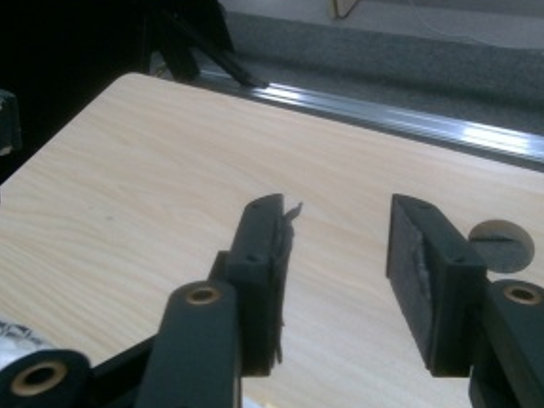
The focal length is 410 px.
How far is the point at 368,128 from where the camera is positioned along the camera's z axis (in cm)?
126.6

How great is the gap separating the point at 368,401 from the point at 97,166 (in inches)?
15.54

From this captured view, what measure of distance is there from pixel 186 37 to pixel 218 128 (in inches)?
43.09

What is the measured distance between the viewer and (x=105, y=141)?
0.524m

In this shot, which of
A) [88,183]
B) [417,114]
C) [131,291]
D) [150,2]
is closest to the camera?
[131,291]

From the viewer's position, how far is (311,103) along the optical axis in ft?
4.530

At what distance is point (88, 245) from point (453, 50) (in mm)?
1370

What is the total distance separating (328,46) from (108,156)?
1.261 metres

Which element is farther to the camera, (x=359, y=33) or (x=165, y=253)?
(x=359, y=33)

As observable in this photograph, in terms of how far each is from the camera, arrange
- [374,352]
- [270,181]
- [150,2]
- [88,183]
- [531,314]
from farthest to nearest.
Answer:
1. [150,2]
2. [88,183]
3. [270,181]
4. [374,352]
5. [531,314]

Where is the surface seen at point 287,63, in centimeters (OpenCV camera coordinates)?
(6.0, -53.9, 157.3)

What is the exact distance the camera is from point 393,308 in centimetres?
31.0

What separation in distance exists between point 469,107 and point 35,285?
1.214 metres

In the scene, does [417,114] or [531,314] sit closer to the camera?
[531,314]

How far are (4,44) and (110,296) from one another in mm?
1002

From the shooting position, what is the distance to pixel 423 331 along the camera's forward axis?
0.079 metres

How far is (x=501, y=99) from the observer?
119.8cm

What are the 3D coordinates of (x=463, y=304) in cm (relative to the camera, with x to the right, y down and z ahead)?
(3.4, 1.8, 7.1)

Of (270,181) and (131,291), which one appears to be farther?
(270,181)

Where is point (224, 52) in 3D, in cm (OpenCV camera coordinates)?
(-16.3, -53.1, 144.4)

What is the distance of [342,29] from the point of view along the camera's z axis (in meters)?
1.600

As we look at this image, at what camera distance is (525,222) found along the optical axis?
31.8 cm

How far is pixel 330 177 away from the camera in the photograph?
399mm
